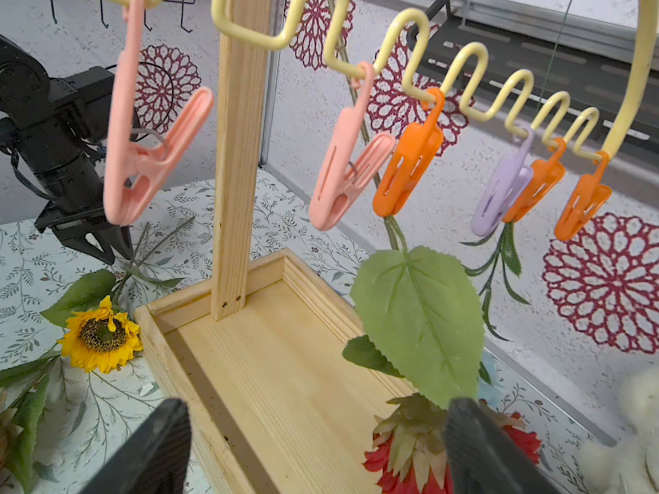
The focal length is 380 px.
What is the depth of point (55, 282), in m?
0.542
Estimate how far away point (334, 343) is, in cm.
53.3
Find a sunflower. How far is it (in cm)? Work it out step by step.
Position in the image: (102, 342)
Endpoints: (75, 312), (121, 364)
Span in pixels = √((121 − 75)² + (364 − 312)²) = 69 px
True span ≈ 7.7 cm
Distance from the camera = focal length × true span / span in pixels = 380 × 7.7 / 69 = 42.4 cm
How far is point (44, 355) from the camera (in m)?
0.451
